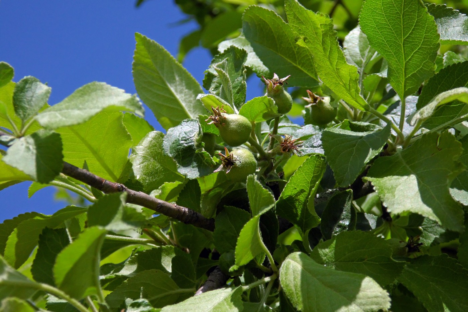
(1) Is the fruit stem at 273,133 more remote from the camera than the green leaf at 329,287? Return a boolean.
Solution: True
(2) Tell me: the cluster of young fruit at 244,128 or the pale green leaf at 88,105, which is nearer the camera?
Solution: The pale green leaf.
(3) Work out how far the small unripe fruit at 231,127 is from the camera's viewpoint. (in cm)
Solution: Roughly 35.9 cm.
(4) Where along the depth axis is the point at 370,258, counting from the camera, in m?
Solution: Roughly 0.345 m.
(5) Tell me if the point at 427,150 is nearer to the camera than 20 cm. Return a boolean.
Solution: False
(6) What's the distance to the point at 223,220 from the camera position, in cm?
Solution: Roughly 36.7 cm.
